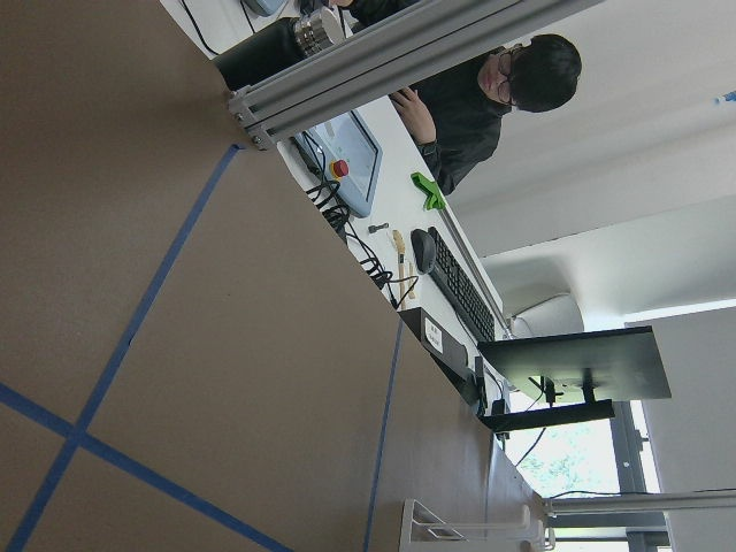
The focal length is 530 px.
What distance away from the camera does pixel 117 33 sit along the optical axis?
0.48 meters

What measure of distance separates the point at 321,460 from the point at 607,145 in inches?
87.07

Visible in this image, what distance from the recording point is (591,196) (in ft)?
7.72

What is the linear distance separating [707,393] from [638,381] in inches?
59.69

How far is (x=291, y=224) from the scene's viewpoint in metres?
0.65

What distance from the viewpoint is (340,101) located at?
22.07 inches

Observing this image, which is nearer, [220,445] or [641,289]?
[220,445]

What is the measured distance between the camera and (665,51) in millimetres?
2325

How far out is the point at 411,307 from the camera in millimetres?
1154

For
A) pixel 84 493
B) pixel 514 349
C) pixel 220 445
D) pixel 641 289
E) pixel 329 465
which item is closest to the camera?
pixel 84 493

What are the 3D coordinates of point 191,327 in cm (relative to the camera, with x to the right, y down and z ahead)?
(-15.9, 4.3, 48.0)

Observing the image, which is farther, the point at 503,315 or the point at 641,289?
the point at 641,289

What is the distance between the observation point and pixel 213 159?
0.56 metres

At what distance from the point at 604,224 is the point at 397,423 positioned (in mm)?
1798

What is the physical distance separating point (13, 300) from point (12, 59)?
0.18 meters

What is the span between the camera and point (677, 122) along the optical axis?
86.25 inches

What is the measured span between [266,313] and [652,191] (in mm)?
2120

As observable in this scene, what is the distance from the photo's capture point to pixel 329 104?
56.5cm

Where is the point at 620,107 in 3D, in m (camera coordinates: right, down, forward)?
(1.187, -0.809, 2.518)

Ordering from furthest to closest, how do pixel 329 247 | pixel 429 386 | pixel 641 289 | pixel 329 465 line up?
pixel 641 289, pixel 429 386, pixel 329 247, pixel 329 465

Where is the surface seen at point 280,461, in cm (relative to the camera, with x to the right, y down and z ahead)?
(-9.0, 18.5, 54.1)

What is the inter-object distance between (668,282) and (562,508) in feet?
5.04

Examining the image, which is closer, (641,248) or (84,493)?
(84,493)
